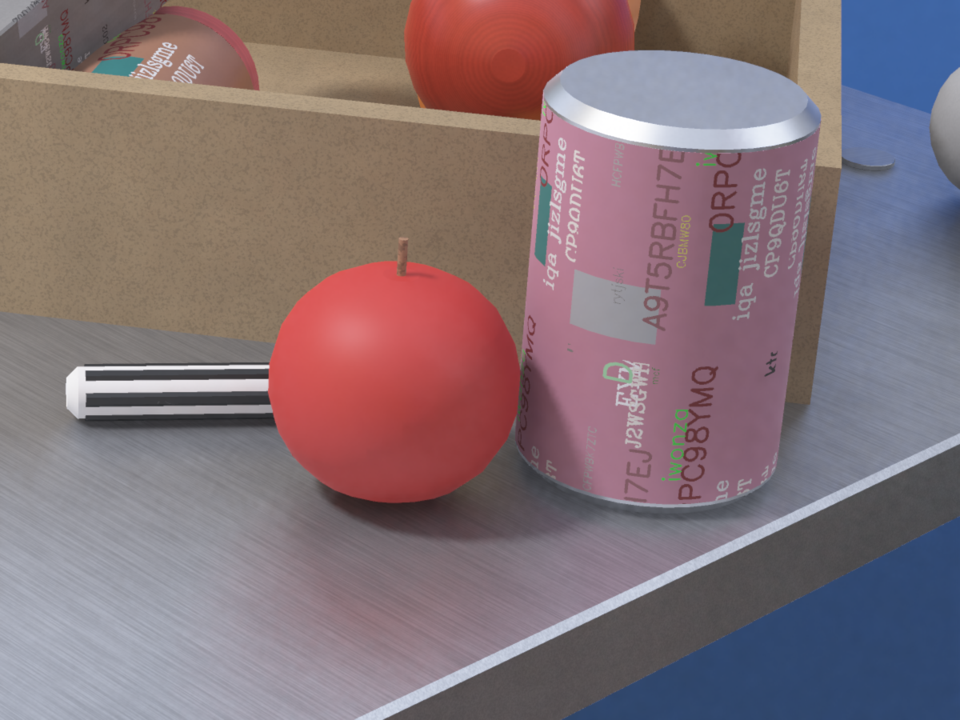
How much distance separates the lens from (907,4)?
141.0cm

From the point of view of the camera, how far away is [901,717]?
1.54m

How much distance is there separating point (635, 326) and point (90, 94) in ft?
0.63

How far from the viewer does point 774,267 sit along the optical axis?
27.09 inches

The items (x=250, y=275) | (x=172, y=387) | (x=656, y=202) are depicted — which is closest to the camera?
(x=656, y=202)

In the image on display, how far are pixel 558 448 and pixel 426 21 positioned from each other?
0.592ft

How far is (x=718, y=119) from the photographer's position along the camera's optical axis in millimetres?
674

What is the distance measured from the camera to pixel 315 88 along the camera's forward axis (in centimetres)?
101.4

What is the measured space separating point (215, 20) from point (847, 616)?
76.9 cm

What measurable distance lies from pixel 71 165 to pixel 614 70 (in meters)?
0.18

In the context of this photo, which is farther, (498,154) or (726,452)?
(498,154)

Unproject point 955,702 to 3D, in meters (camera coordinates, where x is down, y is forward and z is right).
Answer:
(0.197, 1.508, 0.274)

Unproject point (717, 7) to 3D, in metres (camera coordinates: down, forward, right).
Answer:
(-0.139, 1.032, 0.093)

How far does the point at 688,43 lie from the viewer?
1039 millimetres

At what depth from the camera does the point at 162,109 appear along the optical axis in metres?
0.77

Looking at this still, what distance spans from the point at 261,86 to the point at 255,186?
0.24 metres

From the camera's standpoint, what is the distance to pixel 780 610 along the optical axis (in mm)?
1585

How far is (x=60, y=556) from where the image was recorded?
0.67 meters

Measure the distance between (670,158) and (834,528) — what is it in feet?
0.42

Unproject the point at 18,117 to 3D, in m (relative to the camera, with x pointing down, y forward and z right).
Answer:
(-0.072, 0.778, -0.137)

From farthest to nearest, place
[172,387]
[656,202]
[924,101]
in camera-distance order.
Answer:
1. [924,101]
2. [172,387]
3. [656,202]

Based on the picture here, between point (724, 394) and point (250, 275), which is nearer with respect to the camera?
point (724, 394)
